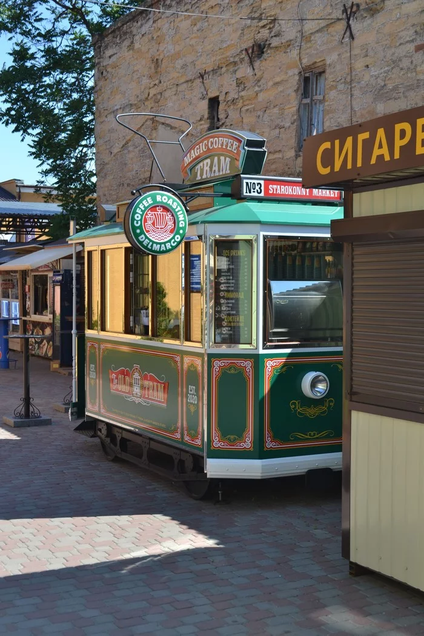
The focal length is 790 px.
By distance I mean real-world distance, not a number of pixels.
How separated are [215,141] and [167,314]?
1786 mm

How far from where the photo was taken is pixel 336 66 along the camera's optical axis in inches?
438

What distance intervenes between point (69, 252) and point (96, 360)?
28.6 feet

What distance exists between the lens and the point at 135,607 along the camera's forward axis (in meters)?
4.80

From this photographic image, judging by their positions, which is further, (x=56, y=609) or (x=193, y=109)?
(x=193, y=109)

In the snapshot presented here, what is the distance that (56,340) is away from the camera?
18.5 meters

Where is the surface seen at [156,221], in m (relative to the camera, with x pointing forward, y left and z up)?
(6.80, 0.47, 0.83)

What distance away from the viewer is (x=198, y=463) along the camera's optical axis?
7219 millimetres

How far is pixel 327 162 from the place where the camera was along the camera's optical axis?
509 cm

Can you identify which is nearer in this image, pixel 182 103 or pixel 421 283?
pixel 421 283

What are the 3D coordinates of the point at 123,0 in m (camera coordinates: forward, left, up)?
(21.97, 2.45, 8.77)

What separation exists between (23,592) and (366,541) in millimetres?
2209

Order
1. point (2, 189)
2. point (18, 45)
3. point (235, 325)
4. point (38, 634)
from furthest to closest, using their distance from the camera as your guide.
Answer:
point (2, 189) > point (18, 45) > point (235, 325) > point (38, 634)

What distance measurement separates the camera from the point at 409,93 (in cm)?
994

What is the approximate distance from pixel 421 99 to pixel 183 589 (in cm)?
698

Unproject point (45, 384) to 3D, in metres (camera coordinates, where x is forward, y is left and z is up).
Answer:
(15.81, 3.31, -1.33)

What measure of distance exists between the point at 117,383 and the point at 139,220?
247cm

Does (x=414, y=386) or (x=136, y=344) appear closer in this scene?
(x=414, y=386)

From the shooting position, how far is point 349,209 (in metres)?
5.31

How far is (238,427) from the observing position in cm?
692

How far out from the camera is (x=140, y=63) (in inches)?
645

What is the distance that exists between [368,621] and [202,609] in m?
0.98

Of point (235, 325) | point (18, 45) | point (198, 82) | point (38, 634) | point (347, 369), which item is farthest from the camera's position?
point (18, 45)
